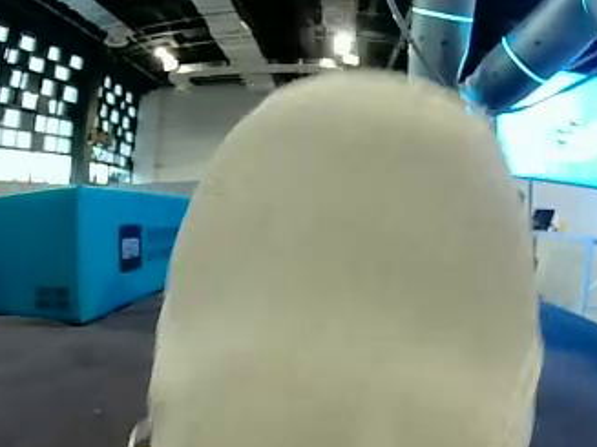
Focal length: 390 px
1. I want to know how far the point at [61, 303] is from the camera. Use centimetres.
34.3 centimetres
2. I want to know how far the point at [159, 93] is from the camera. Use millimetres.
8097 millimetres
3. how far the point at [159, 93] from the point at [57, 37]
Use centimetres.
294.0 centimetres
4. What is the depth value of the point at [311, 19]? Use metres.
5.769 metres
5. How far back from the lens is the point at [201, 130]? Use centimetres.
804.6 centimetres
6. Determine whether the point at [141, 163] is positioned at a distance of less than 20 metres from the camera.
yes
